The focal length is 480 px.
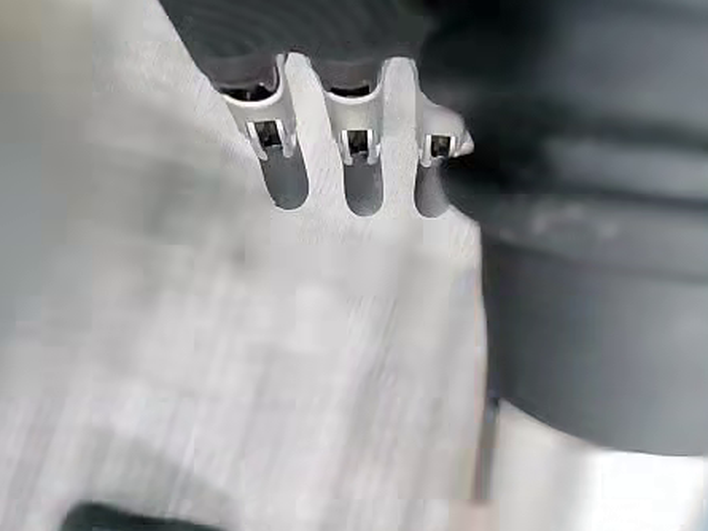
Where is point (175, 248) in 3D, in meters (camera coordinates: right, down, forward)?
(-0.188, -0.017, 0.549)

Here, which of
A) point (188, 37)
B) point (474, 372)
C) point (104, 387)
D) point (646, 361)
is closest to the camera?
point (646, 361)

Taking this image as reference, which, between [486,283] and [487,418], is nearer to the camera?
[486,283]

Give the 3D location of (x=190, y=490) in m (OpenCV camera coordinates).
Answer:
(-0.177, 0.248, 0.547)

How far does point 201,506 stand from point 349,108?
540 mm

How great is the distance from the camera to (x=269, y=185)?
0.571 feet

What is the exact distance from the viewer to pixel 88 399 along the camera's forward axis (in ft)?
1.728

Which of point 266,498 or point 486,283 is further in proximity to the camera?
point 266,498

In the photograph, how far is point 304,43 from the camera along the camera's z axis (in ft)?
0.280

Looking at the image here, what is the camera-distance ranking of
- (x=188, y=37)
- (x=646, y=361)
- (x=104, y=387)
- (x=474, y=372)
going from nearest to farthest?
(x=646, y=361) < (x=188, y=37) < (x=104, y=387) < (x=474, y=372)

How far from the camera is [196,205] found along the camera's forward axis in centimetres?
55.5

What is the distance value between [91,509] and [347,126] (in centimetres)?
54.2

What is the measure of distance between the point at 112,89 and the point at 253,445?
41.0cm

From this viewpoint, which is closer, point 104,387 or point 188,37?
point 188,37

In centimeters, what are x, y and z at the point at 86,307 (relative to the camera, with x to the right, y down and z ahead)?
(-26.8, 4.4, 52.8)

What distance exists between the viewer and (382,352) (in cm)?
60.7

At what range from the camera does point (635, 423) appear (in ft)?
0.214

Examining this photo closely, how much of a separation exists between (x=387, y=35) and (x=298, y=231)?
0.509 m

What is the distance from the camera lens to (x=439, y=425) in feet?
2.061

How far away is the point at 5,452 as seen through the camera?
0.510m

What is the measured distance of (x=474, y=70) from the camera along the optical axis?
0.184ft

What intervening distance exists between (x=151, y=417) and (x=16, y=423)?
11.8 centimetres

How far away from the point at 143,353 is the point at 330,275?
215 millimetres
